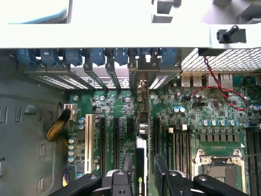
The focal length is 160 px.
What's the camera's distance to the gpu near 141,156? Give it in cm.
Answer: 17.7
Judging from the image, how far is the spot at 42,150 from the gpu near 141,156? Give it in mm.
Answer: 118
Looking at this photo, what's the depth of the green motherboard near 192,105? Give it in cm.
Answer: 25.3
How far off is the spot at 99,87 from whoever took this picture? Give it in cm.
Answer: 25.6
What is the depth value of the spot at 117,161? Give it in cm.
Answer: 24.4
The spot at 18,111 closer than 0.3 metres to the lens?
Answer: Yes.
